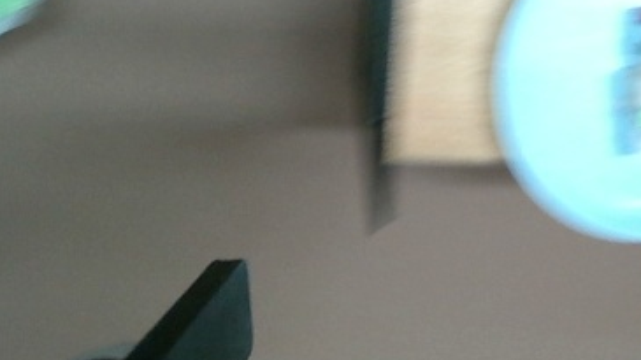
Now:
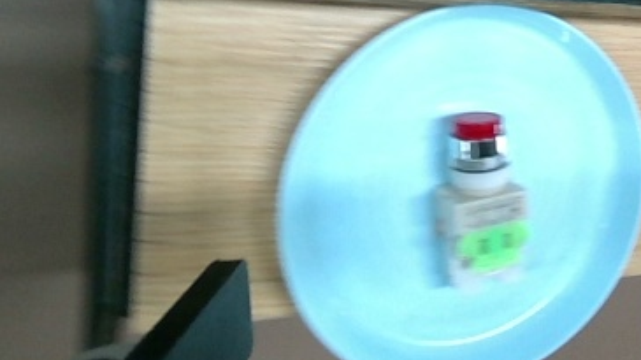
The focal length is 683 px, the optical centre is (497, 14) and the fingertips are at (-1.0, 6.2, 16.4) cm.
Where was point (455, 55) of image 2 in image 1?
out of view
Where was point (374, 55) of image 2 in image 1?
out of view
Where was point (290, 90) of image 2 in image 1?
out of view
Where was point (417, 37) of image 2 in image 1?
out of view
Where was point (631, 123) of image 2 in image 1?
out of view
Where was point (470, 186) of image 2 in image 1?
out of view
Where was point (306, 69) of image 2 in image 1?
out of view
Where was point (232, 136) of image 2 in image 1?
[461, 8]
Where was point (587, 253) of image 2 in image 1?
out of view
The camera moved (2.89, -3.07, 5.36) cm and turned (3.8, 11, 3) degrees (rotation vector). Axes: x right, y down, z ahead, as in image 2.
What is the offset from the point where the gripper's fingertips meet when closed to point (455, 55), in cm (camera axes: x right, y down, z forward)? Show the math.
Match in image 1: out of view, so can't triangulate
Depth: about 32.9 cm
Right of the camera = (x - centre x) * depth / focal length = (455 - 497) * 32.9 / 683 = -2.0 cm
Down from the camera = (y - centre y) * depth / focal length = (55 - 14) * 32.9 / 683 = 2.0 cm
Offset = (right, down, depth) - fingertips = (-2.0, 2.0, 32.9) - (-1.0, 6.2, 16.4) = (-1.0, -4.2, 16.5) cm
Between the fingers? no
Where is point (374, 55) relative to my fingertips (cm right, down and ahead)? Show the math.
Match in image 1: out of view, so can't triangulate
Depth: about 30.5 cm
Right of the camera = (x - centre x) * depth / focal length = (374 - 497) * 30.5 / 683 = -5.5 cm
Down from the camera = (y - centre y) * depth / focal length = (55 - 14) * 30.5 / 683 = 1.8 cm
Offset = (right, down, depth) - fingertips = (-5.5, 1.8, 30.5) - (-1.0, 6.2, 16.4) = (-4.5, -4.4, 14.1) cm
Between the fingers? no
